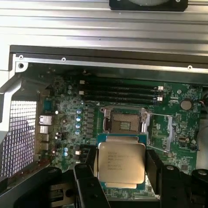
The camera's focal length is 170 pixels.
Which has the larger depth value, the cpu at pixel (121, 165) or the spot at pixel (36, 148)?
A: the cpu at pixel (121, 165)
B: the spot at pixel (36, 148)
B: the spot at pixel (36, 148)
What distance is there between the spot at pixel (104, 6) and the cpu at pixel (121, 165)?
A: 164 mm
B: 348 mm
B: 348 mm
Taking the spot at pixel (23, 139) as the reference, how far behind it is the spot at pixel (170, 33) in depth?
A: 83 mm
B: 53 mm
A: 83 mm
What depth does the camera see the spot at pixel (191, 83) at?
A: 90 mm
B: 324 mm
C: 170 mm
B: 324 mm
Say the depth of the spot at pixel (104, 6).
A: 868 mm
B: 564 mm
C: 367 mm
C: 367 mm
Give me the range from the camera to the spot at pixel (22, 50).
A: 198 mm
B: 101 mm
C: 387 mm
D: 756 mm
A: 198 mm
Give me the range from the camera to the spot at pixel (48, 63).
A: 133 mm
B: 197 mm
B: 197 mm
